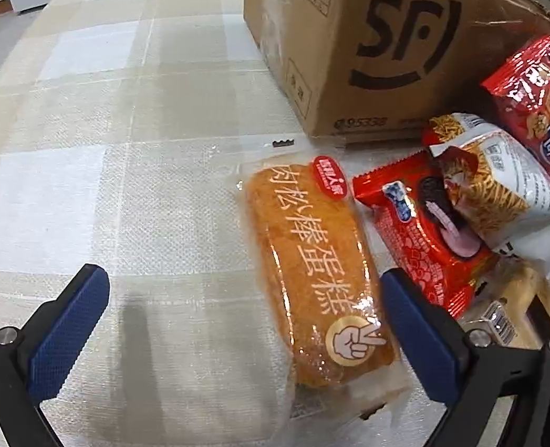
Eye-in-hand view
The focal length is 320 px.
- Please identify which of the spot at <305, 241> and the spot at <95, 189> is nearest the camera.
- the spot at <305, 241>
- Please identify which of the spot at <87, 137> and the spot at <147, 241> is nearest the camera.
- the spot at <147, 241>
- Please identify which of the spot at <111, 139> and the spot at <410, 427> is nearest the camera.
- the spot at <410, 427>
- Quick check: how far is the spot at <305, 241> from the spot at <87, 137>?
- 181 mm
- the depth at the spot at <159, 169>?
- 205 mm
